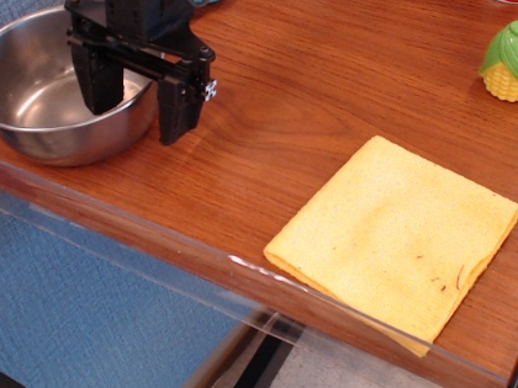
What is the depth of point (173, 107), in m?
0.419
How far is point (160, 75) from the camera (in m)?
0.426
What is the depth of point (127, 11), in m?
0.405
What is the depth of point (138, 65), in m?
0.430
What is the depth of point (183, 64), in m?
0.417
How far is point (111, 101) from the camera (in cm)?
46.9
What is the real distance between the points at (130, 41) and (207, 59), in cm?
4.6
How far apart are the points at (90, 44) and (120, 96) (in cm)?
5.0
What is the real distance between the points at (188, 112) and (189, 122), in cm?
0.8
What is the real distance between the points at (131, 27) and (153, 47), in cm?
1.6
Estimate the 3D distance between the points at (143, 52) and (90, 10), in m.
0.038
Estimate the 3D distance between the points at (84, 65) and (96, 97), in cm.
2.5
